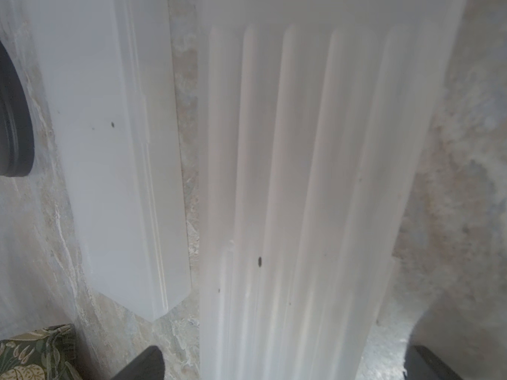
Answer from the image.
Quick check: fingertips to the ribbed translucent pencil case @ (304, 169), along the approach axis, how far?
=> 3.2 cm
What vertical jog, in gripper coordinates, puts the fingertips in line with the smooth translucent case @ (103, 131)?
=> 6.3 cm up
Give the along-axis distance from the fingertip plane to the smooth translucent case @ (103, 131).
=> 7.2 cm
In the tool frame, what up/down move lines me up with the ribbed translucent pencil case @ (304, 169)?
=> 5.7 cm up
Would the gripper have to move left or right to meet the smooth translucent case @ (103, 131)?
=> Left
